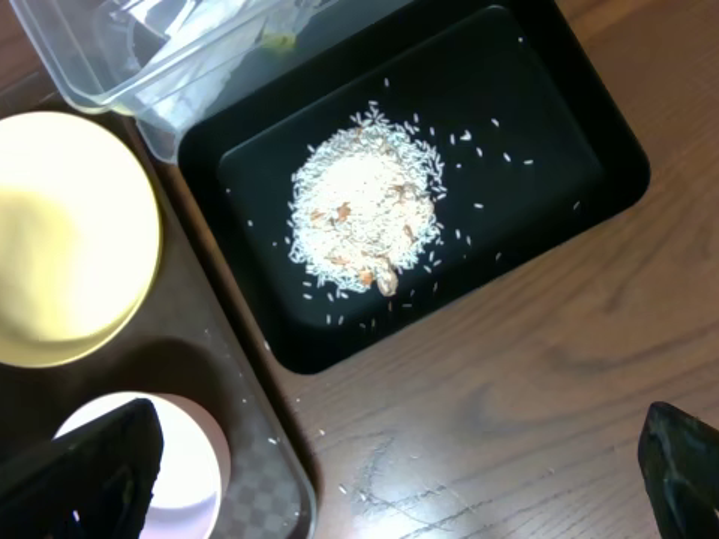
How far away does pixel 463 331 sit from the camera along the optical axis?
0.341 metres

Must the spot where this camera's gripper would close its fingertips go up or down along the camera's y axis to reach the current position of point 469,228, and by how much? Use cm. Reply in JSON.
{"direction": "up", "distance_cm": 6.4}

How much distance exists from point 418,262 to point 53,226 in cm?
28.0

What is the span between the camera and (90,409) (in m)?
0.338

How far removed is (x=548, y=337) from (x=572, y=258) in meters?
0.058

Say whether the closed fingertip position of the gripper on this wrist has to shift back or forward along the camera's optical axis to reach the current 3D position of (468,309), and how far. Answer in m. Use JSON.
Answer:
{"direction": "forward", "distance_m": 0.246}

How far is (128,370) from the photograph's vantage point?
375mm

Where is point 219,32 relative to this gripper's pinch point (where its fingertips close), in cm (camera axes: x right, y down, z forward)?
(-8.5, -16.8, 18.2)

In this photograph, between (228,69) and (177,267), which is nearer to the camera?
(228,69)

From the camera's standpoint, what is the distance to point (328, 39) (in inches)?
13.62

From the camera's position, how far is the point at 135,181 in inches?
14.54

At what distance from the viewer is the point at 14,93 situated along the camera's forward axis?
1.296 feet

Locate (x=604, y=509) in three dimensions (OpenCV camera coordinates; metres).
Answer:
(0.170, 0.166, 0.323)

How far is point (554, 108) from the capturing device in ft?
1.104

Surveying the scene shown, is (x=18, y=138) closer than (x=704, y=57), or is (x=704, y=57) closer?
(x=704, y=57)

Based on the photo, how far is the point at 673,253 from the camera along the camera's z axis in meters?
0.322

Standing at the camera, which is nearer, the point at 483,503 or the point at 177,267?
the point at 483,503

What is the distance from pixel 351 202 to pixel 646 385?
0.243 metres

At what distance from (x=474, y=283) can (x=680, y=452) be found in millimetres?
262

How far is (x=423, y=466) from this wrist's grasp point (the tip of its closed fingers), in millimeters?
272

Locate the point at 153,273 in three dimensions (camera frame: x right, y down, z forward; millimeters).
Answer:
(-149, 3, 365)

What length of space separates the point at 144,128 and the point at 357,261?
0.622 ft

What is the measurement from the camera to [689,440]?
0.246 feet

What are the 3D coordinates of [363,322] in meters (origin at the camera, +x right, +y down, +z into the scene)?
(0.004, 0.038, 0.351)

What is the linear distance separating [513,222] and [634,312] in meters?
0.105
